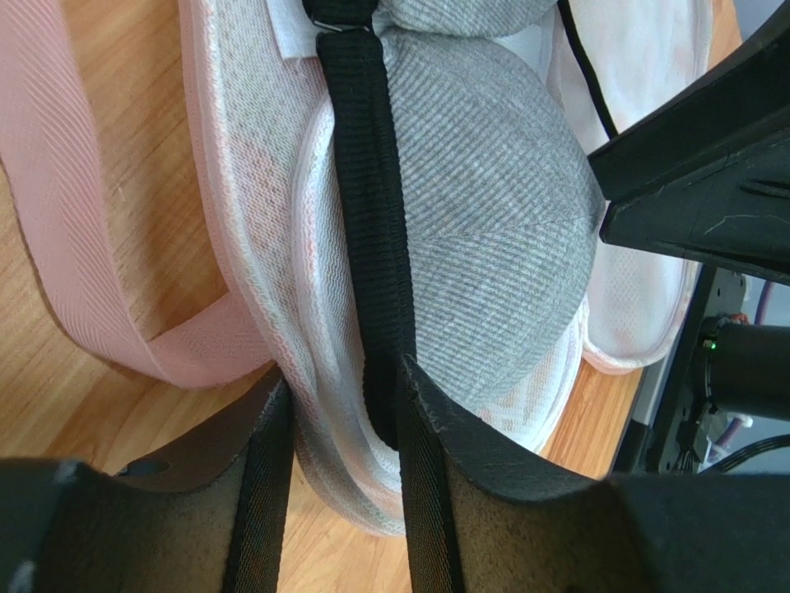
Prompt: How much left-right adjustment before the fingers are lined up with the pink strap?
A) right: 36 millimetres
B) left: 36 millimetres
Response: B

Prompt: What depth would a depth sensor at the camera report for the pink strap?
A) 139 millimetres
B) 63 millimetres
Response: A

